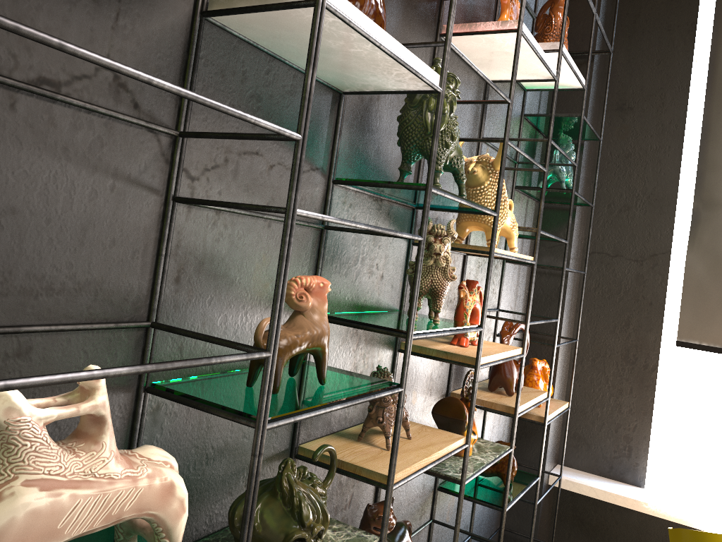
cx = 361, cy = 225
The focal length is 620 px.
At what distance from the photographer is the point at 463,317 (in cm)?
203

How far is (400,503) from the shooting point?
2.10 metres

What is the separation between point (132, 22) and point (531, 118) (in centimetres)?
223

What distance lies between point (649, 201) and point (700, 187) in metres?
0.25

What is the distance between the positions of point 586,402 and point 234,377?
8.75 ft

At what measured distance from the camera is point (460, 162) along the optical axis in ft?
5.57

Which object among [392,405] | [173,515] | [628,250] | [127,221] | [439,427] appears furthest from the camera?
[628,250]

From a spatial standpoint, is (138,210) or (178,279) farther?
(178,279)

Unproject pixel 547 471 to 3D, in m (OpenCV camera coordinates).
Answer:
(0.93, 1.22, 3.11)

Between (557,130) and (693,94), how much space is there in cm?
104

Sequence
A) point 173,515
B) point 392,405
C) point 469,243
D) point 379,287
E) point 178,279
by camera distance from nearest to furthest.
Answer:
point 173,515 < point 178,279 < point 392,405 < point 379,287 < point 469,243

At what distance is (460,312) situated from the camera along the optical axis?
6.66 ft

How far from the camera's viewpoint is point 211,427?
1253 millimetres

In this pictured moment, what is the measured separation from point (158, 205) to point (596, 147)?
2.93 meters

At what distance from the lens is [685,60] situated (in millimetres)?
3289

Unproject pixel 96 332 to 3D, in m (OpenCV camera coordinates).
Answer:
(-0.42, 0.17, 1.00)

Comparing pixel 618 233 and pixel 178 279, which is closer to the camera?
pixel 178 279

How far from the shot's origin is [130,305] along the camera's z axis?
3.45 ft

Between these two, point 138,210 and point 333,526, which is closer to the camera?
point 138,210

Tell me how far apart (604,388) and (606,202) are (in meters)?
1.00

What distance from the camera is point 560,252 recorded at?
322cm

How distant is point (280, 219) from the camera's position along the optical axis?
1370mm

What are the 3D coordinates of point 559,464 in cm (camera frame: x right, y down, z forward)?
(108, 129, 339)
